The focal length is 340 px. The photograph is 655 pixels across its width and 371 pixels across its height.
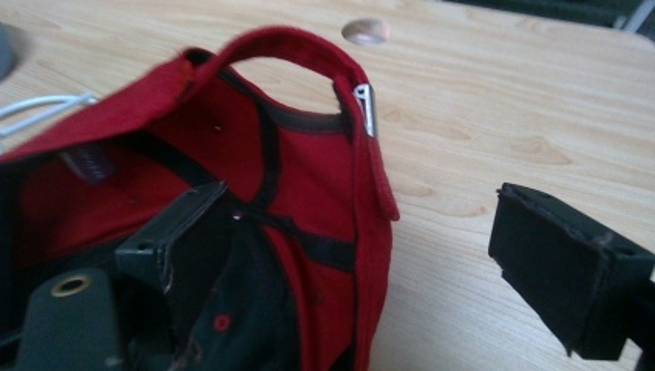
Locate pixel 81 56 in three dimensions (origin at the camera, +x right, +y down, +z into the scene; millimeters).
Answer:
(-244, -128, 331)

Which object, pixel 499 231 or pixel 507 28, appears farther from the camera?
pixel 507 28

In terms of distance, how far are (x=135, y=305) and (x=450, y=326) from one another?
0.153 m

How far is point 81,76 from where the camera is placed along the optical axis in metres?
0.311

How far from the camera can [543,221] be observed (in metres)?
0.077

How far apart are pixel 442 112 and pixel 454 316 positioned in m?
0.155

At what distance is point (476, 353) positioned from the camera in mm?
162

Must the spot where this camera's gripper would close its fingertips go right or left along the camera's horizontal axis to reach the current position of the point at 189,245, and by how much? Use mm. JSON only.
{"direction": "left", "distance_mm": 39}

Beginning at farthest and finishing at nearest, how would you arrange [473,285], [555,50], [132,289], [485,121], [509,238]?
[555,50], [485,121], [473,285], [509,238], [132,289]

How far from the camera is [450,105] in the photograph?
0.869 ft

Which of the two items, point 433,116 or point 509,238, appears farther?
point 433,116

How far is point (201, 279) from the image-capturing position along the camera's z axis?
0.259 ft

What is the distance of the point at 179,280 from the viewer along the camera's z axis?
69mm

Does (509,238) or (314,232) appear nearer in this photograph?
(509,238)

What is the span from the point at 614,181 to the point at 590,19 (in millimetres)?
1659

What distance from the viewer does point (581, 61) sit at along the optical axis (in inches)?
11.48

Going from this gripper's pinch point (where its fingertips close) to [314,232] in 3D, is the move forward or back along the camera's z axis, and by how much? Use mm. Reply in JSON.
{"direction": "forward", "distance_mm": 82}

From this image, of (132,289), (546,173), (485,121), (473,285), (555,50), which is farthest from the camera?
(555,50)

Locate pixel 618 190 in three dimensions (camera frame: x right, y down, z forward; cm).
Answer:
(18.6, 0.4, 21.2)

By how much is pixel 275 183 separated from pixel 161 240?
0.139m

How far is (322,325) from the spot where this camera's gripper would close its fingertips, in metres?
0.090

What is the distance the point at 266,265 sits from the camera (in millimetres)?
187

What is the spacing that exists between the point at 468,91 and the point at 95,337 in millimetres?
288

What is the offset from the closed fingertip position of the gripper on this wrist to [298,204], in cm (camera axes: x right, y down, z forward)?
(-2.5, 0.5, 8.6)

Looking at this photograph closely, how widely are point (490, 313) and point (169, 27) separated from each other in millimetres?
391

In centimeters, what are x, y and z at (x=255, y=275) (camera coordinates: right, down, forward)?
(-3.9, 5.0, 18.4)

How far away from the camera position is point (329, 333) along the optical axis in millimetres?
171
